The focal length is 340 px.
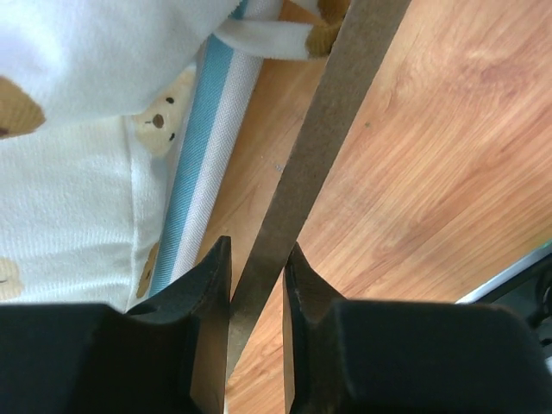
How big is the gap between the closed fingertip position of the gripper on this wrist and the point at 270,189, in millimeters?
126

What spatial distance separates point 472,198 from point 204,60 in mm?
199

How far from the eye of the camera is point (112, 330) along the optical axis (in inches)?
1.57

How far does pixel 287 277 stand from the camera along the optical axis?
103 millimetres

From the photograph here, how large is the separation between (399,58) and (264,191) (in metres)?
0.14

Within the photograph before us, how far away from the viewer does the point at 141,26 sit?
13.8 centimetres

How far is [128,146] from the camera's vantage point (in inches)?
6.99

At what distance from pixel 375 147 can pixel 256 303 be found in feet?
0.51

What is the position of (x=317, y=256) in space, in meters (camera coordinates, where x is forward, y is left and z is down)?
(0.288, -0.038, 0.044)

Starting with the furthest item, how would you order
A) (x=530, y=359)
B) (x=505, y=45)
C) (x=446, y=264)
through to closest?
(x=446, y=264) > (x=505, y=45) > (x=530, y=359)

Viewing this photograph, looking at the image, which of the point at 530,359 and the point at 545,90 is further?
the point at 545,90

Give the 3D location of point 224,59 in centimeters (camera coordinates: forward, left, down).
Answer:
(17.9, 2.6, -7.7)

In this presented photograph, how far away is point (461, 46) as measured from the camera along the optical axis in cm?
19.7

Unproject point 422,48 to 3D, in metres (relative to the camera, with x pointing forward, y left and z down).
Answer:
(0.203, -0.091, -0.095)

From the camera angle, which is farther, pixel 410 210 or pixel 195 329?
pixel 410 210

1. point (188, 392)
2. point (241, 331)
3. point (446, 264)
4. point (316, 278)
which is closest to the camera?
point (188, 392)

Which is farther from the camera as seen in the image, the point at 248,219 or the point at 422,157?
the point at 248,219

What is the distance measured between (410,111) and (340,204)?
84mm

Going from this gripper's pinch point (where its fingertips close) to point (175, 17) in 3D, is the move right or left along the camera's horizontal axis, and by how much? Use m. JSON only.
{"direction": "left", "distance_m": 0.036}

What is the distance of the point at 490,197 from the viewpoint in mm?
231

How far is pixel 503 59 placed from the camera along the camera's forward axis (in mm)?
195

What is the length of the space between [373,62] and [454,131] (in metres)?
0.16

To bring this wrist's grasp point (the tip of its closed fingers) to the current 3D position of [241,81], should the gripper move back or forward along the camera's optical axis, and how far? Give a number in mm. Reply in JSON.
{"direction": "forward", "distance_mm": 33}

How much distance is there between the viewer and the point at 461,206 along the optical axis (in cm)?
23.9

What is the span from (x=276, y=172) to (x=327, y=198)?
0.04 m

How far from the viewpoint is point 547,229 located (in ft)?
0.76

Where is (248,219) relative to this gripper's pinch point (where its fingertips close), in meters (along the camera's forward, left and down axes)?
(0.140, 0.015, -0.007)
